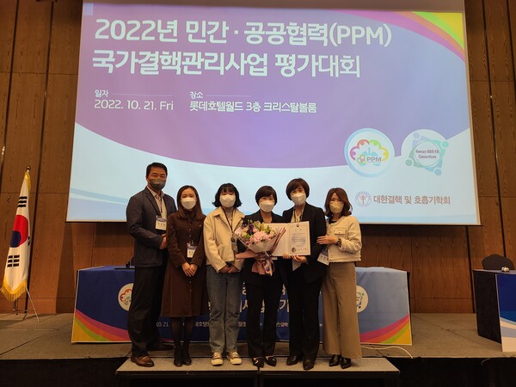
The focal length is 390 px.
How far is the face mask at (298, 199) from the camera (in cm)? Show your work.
Edges: (291, 198), (306, 198)
Real size ≈ 13.9 cm
Size in pixels = 306 - 291 = 15 px
Distance = focal length × real size / size in pixels = 390 × 13.9 / 15 = 361.4 cm
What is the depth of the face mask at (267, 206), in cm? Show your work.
Edges: (258, 206), (274, 206)
Real size ≈ 14.8 cm
Size in pixels = 274 - 258 = 16 px
Distance = focal length × real size / size in pixels = 390 × 14.8 / 16 = 360.8 cm
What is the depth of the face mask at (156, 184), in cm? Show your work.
Edges: (148, 184), (165, 184)
Real size ≈ 16.1 cm
Size in pixels = 165 - 148 = 17 px
Distance = focal length × real size / size in pixels = 390 × 16.1 / 17 = 369.4 cm
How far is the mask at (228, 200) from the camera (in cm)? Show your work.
Edges: (219, 200), (235, 200)
Real size ≈ 14.1 cm
Size in pixels = 235 - 219 = 16 px
Distance = focal length × real size / size in pixels = 390 × 14.1 / 16 = 343.7 cm
